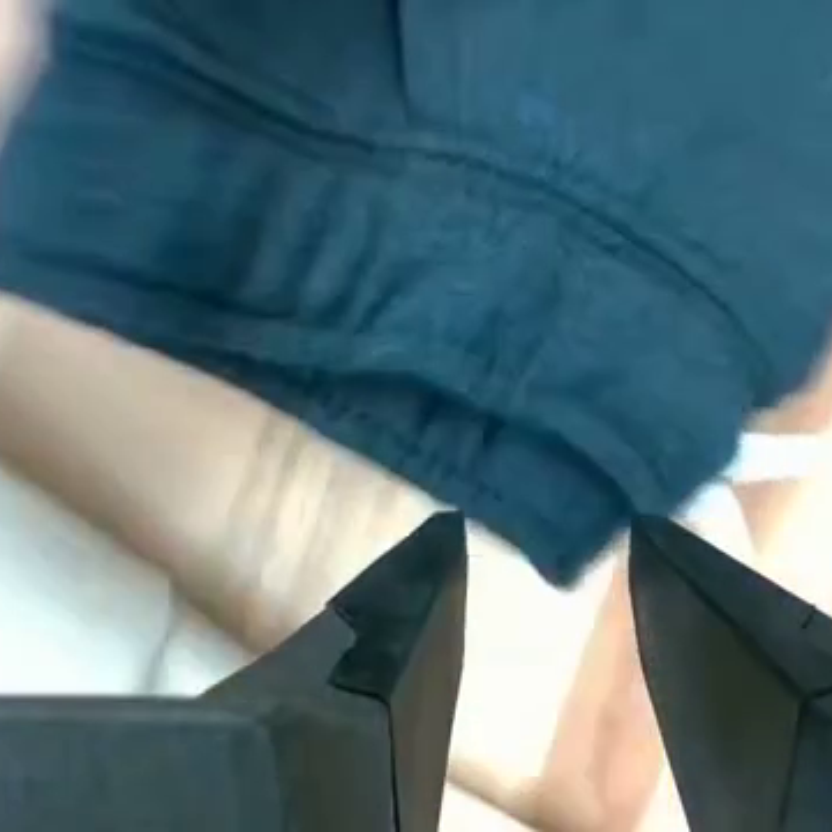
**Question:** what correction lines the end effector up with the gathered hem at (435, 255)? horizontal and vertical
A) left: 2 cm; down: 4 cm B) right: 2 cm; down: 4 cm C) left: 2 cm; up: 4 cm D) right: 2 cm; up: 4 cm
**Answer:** C

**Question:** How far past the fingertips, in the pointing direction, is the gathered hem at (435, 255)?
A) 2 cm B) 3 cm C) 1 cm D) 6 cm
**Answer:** D

